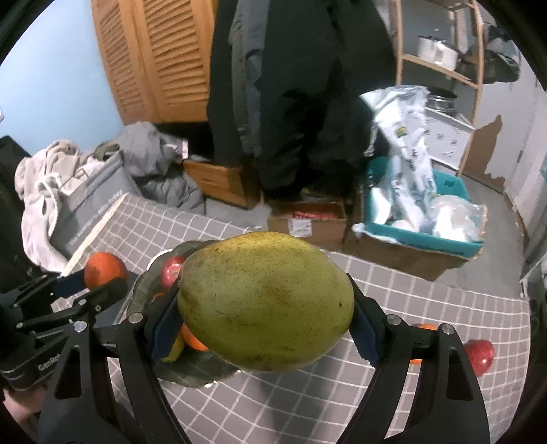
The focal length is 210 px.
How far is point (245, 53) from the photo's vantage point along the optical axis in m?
0.38

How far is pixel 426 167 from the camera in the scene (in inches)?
17.87

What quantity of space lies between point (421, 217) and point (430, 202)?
4.8 centimetres

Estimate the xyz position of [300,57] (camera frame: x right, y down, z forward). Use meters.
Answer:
(0.076, -0.346, 0.341)

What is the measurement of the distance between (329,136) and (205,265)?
54.6cm

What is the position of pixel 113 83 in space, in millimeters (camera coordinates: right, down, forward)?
(-786, -716, 704)

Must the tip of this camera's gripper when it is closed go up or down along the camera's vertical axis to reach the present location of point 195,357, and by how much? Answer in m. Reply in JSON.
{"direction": "down", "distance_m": 0.176}

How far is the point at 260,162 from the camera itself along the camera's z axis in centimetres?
54.1

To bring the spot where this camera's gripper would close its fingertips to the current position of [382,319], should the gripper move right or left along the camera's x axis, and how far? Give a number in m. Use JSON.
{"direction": "right", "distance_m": 0.048}

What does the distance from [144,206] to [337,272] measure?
525 millimetres

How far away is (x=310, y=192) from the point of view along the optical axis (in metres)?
0.85

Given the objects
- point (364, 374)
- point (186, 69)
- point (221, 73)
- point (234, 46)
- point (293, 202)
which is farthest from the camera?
point (293, 202)

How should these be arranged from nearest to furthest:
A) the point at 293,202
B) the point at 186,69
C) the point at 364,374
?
the point at 364,374 < the point at 186,69 < the point at 293,202

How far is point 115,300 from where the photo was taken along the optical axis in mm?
129

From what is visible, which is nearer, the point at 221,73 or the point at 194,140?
the point at 221,73

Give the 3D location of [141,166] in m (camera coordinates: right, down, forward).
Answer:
(-0.484, -0.214, 0.712)

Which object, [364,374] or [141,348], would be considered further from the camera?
[364,374]

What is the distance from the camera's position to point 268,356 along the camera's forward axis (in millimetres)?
71

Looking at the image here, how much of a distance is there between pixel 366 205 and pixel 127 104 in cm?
115.0

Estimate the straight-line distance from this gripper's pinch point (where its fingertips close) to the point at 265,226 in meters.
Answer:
0.77

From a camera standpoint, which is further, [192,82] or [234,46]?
[192,82]

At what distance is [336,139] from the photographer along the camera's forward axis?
518mm

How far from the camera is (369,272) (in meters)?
0.31

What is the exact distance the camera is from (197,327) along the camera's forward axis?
7.9cm

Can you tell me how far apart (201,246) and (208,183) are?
0.63 meters

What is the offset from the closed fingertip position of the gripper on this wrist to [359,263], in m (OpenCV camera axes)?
(0.156, 0.034, 0.191)

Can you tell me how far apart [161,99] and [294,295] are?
0.92 metres
